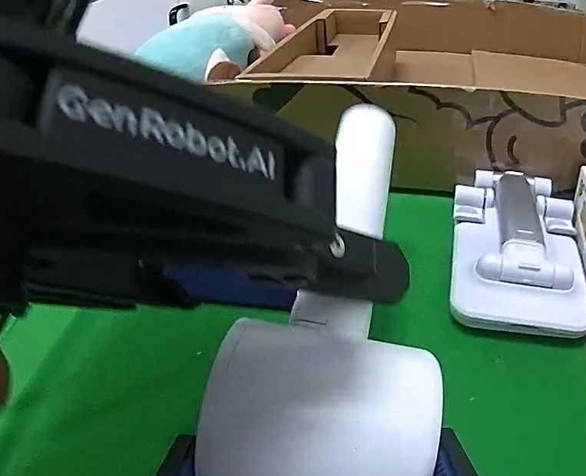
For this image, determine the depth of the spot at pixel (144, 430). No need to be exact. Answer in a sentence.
The depth is 17 cm.
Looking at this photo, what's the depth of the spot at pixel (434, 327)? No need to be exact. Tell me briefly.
Approximately 20 cm.
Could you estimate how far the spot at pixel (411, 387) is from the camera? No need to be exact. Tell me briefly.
Maybe 11 cm.
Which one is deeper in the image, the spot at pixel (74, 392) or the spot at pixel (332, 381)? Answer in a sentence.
The spot at pixel (74, 392) lies farther out.
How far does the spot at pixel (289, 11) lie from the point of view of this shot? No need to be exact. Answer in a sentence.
The spot at pixel (289, 11) sits about 58 cm away.
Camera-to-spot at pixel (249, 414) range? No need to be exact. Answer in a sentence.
I'd estimate 11 cm.
